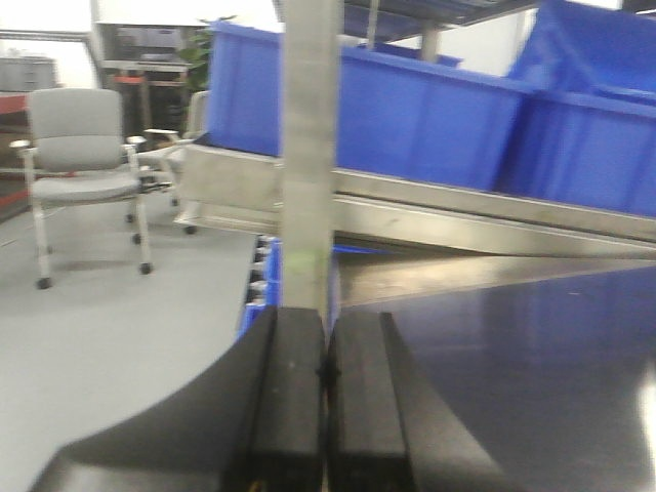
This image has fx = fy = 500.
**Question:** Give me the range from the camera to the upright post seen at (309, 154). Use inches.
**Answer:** 23.1

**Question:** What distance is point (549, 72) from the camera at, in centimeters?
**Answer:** 83.6

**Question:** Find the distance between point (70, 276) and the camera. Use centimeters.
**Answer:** 243.5

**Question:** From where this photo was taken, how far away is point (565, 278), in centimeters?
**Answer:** 60.0

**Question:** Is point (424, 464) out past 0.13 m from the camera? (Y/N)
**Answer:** N.

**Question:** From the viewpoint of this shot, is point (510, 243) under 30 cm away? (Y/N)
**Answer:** N.

